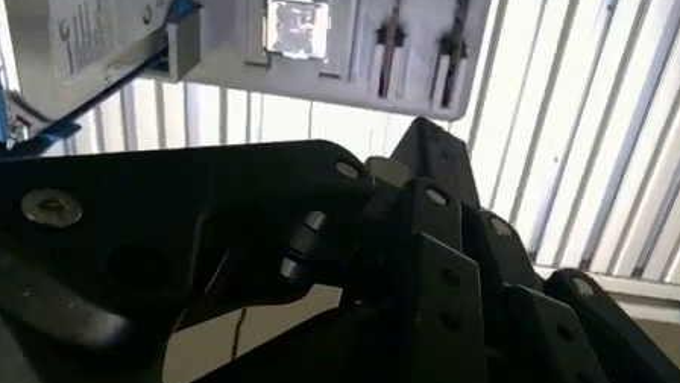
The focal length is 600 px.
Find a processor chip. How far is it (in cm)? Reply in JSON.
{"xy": [298, 18], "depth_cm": 32.7}
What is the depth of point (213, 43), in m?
0.34
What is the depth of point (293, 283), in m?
0.10
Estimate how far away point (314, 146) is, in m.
0.11
